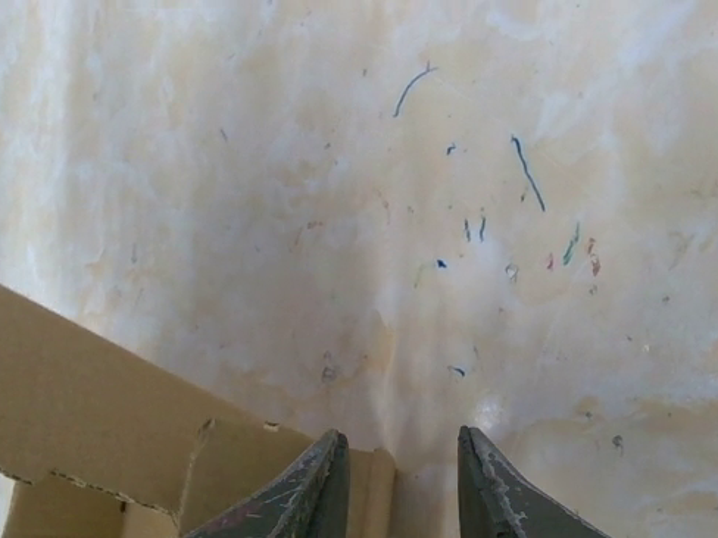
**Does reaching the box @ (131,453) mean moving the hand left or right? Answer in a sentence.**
I'm going with left.

